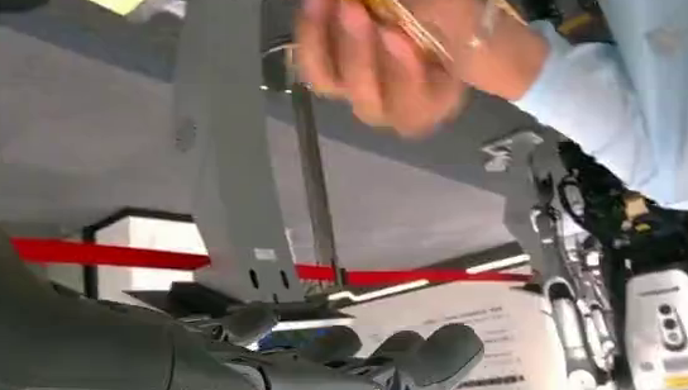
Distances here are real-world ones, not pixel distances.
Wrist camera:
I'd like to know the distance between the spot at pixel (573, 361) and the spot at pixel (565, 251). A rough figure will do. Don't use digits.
thirty-five centimetres
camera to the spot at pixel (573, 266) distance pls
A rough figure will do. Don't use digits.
one hundred eighty-two centimetres
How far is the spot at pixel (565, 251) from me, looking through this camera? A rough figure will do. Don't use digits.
one hundred eighty-one centimetres
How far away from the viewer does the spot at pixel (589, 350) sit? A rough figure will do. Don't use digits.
one hundred sixty-nine centimetres
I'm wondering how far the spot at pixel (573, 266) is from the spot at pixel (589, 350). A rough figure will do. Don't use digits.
twenty-eight centimetres
